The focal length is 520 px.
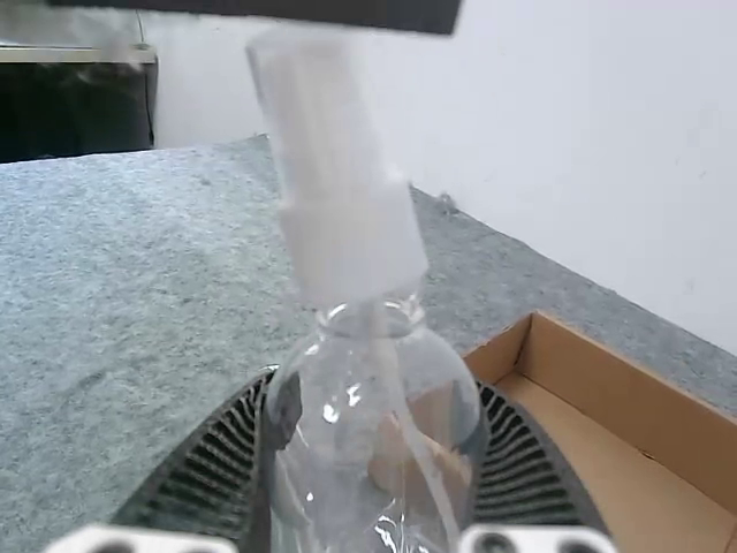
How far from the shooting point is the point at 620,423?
0.340 metres

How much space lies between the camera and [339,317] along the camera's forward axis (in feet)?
0.306

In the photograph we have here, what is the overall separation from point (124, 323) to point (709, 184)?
47.3 centimetres

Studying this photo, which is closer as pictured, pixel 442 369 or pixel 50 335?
pixel 442 369

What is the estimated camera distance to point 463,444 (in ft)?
0.332

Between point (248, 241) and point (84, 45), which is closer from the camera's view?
point (248, 241)

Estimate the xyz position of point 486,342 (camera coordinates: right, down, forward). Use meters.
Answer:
(0.069, 0.042, 0.332)

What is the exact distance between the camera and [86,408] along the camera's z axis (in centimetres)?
30.2

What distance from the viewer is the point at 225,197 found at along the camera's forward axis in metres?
0.582

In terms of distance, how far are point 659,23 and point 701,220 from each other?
167 mm

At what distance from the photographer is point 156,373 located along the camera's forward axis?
333mm

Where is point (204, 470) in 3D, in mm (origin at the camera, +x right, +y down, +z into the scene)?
(-31, 34, 92)

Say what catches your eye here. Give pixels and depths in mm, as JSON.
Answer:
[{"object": "bottle", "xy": [369, 485], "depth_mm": 98}]

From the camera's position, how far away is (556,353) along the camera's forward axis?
353 mm

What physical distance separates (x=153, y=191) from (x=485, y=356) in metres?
0.417

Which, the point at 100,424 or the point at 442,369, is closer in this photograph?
the point at 442,369

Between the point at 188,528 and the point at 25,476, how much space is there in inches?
9.45

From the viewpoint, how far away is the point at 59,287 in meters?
0.398
